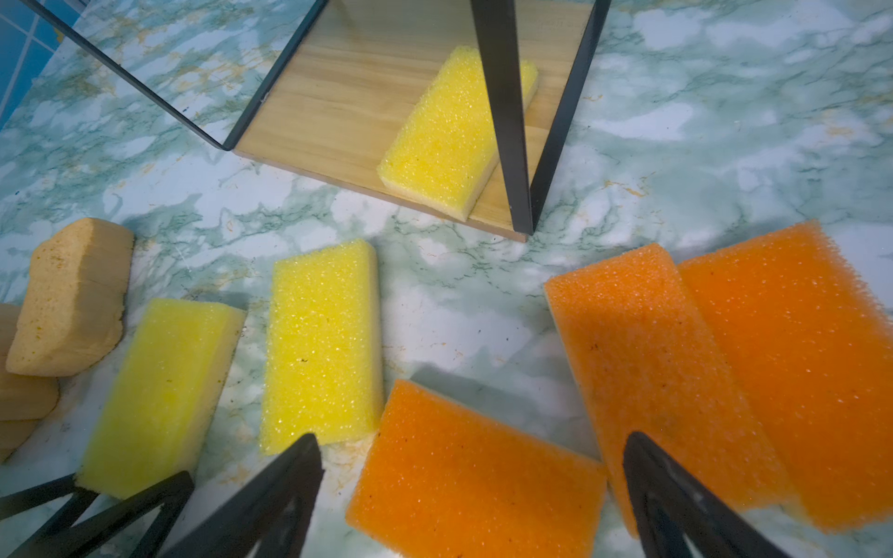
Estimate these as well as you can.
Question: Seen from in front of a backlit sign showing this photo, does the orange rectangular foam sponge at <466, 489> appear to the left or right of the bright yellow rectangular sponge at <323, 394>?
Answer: Right

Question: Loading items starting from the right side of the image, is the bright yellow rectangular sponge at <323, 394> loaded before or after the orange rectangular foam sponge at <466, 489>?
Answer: After

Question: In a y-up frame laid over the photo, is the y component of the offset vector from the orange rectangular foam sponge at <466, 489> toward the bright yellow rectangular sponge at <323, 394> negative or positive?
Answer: Positive

